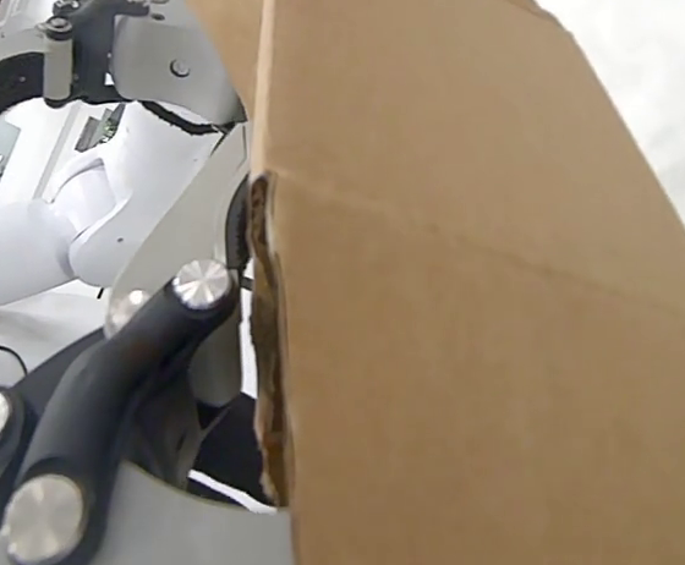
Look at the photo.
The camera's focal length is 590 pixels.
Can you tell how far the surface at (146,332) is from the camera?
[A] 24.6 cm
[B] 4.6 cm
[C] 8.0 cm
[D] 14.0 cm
C
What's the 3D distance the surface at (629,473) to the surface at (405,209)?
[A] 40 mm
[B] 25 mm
A
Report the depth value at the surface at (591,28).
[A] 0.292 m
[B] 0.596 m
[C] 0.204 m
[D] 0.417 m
D
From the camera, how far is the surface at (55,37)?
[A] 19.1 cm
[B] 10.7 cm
A
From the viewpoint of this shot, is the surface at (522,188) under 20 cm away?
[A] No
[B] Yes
B
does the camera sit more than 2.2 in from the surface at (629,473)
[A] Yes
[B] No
A
